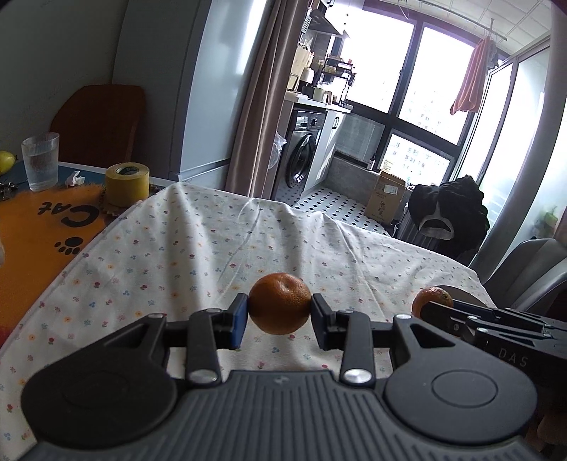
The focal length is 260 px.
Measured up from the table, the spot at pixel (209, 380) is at 152mm.
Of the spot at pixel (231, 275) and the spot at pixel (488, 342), the spot at pixel (231, 275) is lower.
